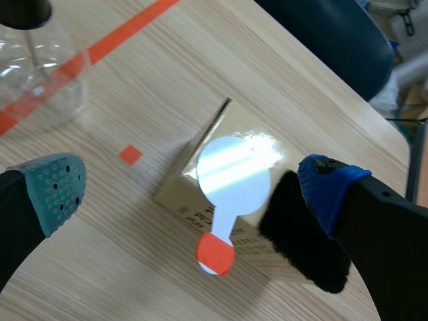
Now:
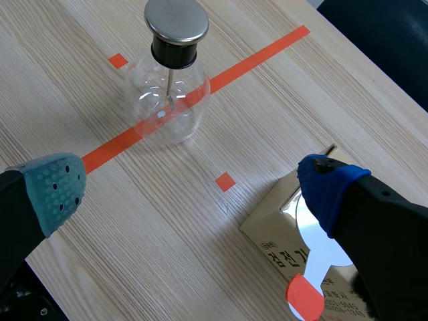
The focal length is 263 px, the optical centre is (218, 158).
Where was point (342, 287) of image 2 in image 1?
[251, 233]
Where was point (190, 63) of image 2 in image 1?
[46, 19]
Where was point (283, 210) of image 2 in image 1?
[184, 173]
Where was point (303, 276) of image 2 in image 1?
[211, 233]
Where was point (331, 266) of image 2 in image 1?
[237, 217]
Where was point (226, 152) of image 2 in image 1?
[126, 123]
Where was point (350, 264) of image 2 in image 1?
[254, 210]
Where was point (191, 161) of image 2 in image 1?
[87, 139]
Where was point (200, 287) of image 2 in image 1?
[121, 269]
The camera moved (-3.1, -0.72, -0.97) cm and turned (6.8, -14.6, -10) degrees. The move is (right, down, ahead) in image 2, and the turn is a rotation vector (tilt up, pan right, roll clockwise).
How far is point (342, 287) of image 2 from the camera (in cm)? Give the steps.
In image 1: (251, 233)
Lens distortion: small
With the camera's turn undone = (251, 233) rotated by (-6.8, 14.6, 10) degrees = (307, 286)
Parallax in x = 307 - 342 = -35 px
Pixels from centre = 307 - 218 = 89 px
Depth = (focal length * move right - pixels from centre * move ahead) / parallax = (263 * (-3.1) - 89 * (-0.97)) / (-35) = (-815.3 - (-86.33)) / (-35) = -728.97 / (-35) = 20.8 cm
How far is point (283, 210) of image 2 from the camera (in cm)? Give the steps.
In image 1: (184, 173)
Lens distortion: small
With the camera's turn undone = (184, 173) rotated by (-6.8, 14.6, 10) degrees = (246, 204)
Parallax in x = 246 - 283 = -37 px
Pixels from centre = 246 - 218 = 28 px
Depth = (focal length * move right - pixels from centre * move ahead) / parallax = (263 * (-3.1) - 28 * (-0.97)) / (-37) = (-815.3 - (-27.16)) / (-37) = -788.14 / (-37) = 21.3 cm
